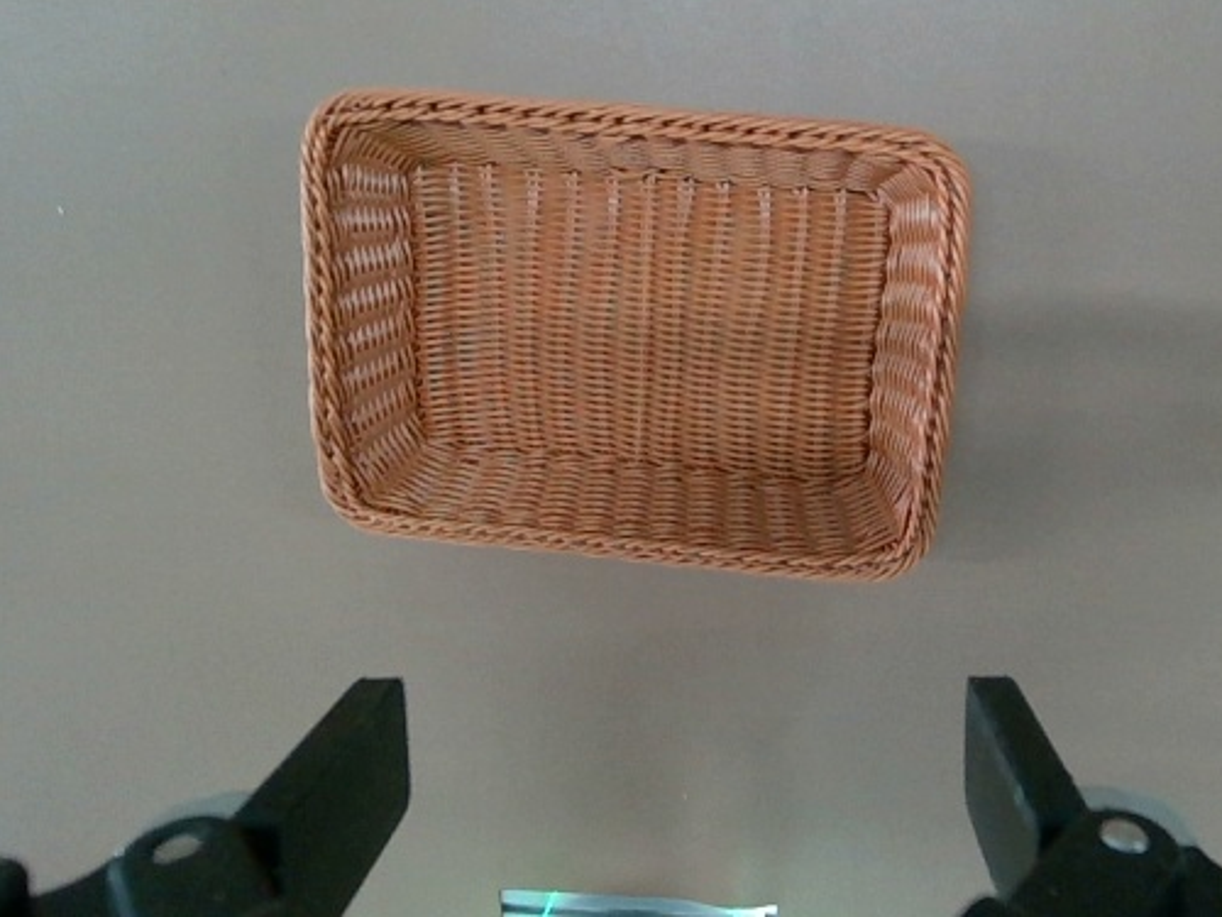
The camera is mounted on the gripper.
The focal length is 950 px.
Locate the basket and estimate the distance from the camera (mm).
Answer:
(631, 333), 555 mm
